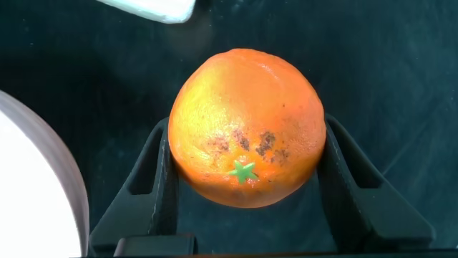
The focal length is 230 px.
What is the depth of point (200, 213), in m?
0.16
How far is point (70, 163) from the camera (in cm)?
9.5
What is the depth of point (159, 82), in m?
0.15
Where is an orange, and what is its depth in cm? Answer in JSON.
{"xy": [247, 127], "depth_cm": 7.8}
